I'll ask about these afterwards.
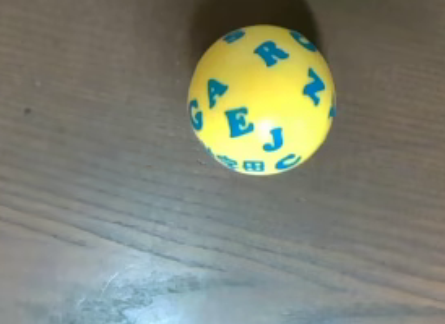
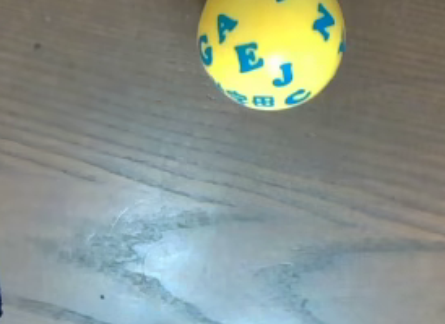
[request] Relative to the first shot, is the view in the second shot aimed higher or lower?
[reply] Lower.
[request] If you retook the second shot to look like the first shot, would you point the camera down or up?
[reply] Up.
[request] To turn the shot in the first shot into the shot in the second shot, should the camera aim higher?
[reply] No.
